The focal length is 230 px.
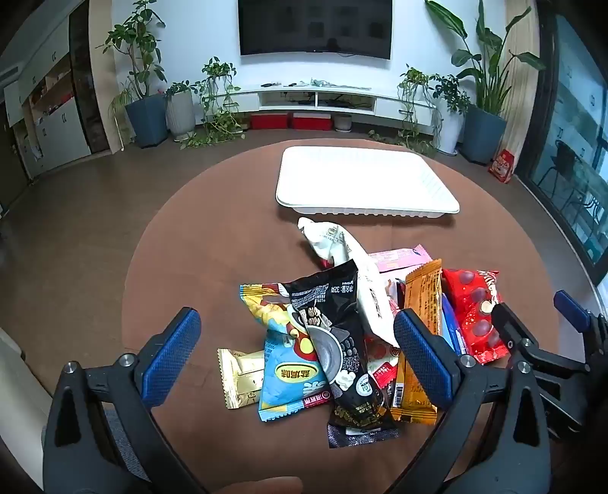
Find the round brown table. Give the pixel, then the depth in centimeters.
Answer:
(213, 236), 31.8 centimeters

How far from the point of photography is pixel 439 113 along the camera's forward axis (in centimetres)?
163.7

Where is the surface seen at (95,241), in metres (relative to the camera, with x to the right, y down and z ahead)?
(-1.197, -0.006, 1.028)

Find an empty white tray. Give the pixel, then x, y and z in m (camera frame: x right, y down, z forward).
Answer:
(365, 179), at (0.132, -0.121, 0.421)

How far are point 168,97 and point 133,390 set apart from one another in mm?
2273

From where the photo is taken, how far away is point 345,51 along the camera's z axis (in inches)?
61.13

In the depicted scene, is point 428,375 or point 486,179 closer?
point 428,375

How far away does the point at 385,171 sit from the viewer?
0.426m

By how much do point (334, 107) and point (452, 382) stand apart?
2.122 metres

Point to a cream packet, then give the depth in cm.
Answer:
[243, 376], 18.3 cm

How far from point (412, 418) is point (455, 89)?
2491 mm

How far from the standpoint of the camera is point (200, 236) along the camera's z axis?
31.7 cm

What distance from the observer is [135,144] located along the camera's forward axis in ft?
6.738

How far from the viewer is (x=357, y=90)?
165.4 cm

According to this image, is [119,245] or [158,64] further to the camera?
[158,64]

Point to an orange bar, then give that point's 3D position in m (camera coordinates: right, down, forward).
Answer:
[425, 294], at (0.114, 0.046, 0.181)

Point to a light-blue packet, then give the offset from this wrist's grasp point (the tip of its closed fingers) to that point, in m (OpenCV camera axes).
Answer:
(285, 380), offset (-0.007, 0.066, 0.020)

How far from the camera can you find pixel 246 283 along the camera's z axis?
0.862 ft

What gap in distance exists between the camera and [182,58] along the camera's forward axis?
4.946 feet

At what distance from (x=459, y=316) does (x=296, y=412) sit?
0.184 meters

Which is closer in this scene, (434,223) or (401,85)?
(434,223)

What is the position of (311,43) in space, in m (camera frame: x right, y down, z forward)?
(0.143, -1.758, 1.516)

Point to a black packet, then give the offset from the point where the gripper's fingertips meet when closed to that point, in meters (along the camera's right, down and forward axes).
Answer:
(338, 342), offset (0.030, 0.034, 0.019)
